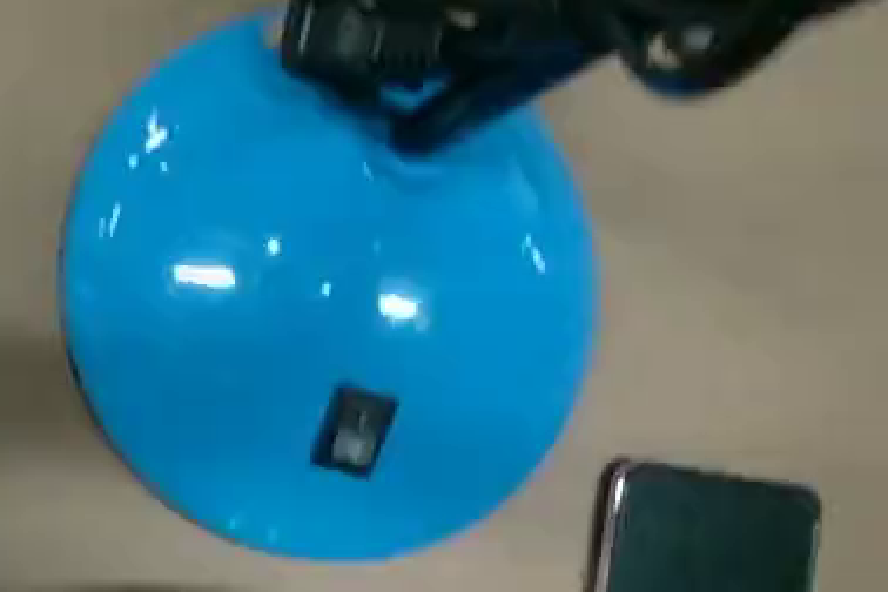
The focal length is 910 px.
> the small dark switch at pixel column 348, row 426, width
1.5 centimetres
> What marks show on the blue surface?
Bright white reflections show on its glossy surface.
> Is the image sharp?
No, the image is somewhat blurry.
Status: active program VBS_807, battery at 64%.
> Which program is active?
The active program is VBS_807.
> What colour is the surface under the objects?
Beige
